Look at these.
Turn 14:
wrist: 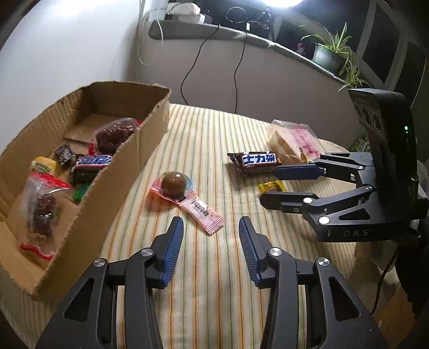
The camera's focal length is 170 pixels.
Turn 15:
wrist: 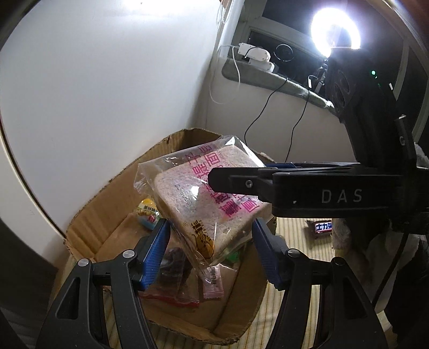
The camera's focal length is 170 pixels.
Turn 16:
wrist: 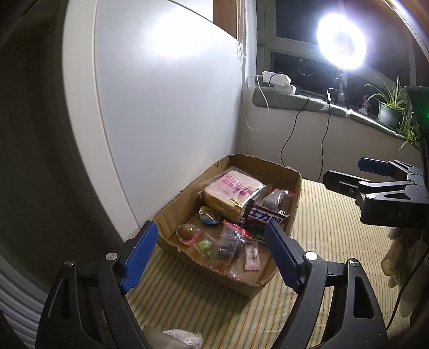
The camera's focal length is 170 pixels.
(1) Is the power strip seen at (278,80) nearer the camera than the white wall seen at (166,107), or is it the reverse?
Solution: white wall
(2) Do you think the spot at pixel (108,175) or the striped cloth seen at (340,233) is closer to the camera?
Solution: spot at pixel (108,175)
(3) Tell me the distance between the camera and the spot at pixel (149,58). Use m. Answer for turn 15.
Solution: 0.189
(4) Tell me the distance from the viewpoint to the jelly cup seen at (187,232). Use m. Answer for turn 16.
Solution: 0.245
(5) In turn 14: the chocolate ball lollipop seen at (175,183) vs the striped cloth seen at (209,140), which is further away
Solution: striped cloth
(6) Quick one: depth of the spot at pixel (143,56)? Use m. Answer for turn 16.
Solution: 0.158
